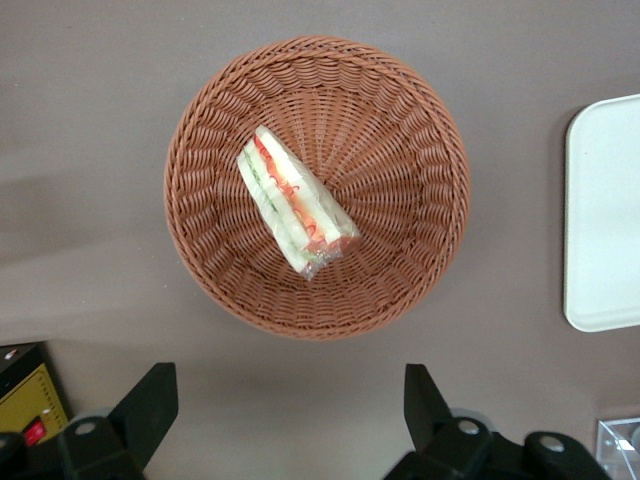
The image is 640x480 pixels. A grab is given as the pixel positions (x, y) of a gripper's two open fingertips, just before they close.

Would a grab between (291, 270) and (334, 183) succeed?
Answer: Yes

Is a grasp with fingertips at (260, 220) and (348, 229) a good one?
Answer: No

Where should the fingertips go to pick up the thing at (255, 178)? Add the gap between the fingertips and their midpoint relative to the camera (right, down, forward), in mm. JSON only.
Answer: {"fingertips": [[261, 239], [332, 184]], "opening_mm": 78, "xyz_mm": [-22, -27, 329]}

